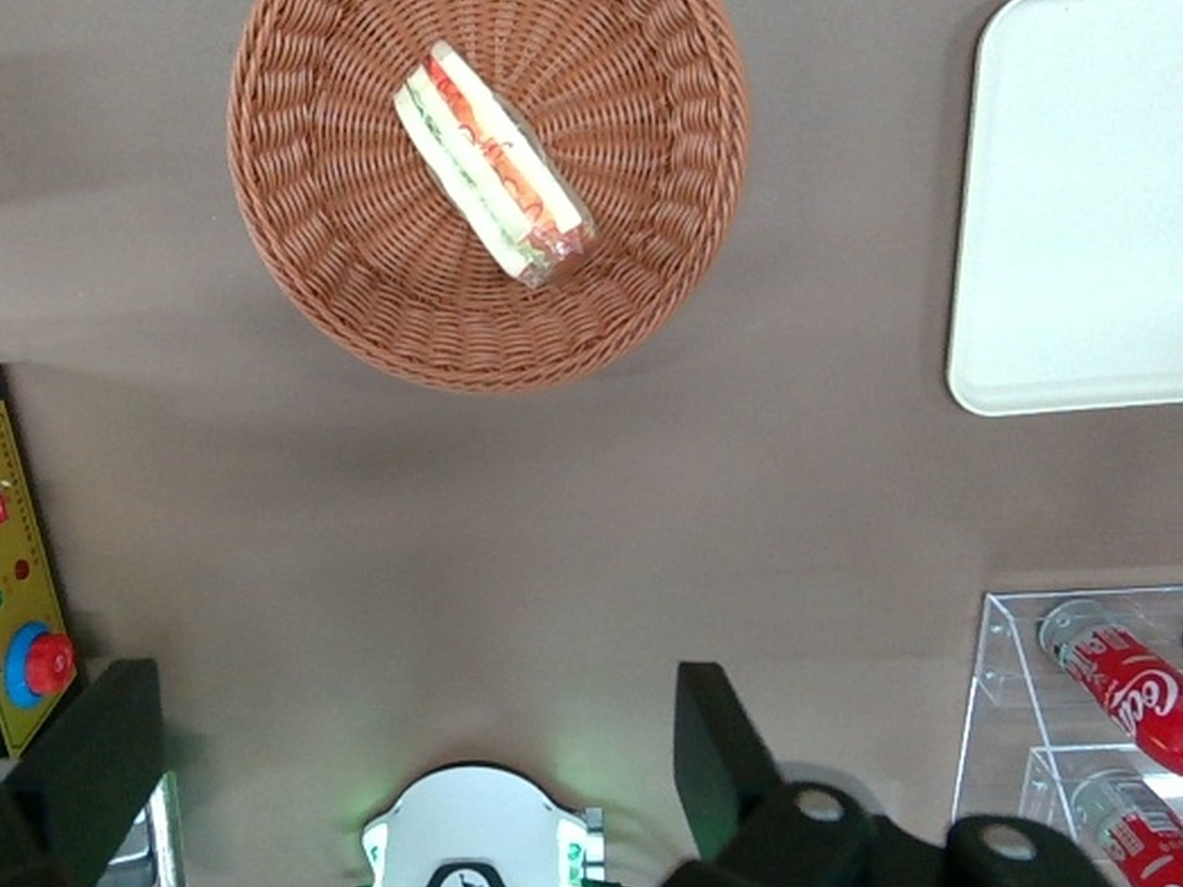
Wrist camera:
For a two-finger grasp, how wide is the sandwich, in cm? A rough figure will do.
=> The true width of the sandwich is 5 centimeters.
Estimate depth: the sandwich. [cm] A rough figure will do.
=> From where the picture was taken, the sandwich is about 46 centimeters away.
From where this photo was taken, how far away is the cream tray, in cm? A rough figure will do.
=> The camera sees the cream tray at a depth of 54 centimeters.
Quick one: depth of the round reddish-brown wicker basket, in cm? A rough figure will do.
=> From the viewpoint of this photo, the round reddish-brown wicker basket is 55 centimeters away.
